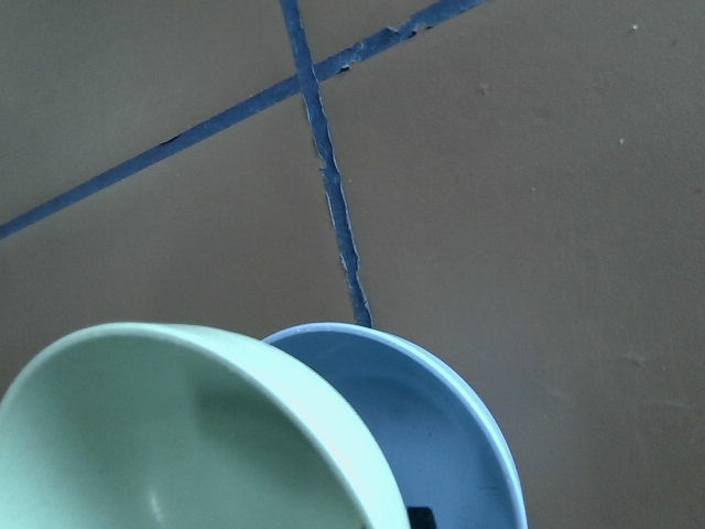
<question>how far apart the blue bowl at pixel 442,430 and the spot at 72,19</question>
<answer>348 mm.</answer>
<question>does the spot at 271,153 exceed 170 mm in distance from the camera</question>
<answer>Yep.</answer>
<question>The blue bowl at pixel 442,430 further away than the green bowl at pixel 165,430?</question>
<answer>Yep.</answer>
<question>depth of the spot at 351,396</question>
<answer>231 mm.</answer>
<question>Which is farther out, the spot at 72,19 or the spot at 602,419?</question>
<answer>The spot at 72,19.</answer>
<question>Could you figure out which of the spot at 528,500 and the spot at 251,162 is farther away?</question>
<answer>The spot at 251,162.</answer>
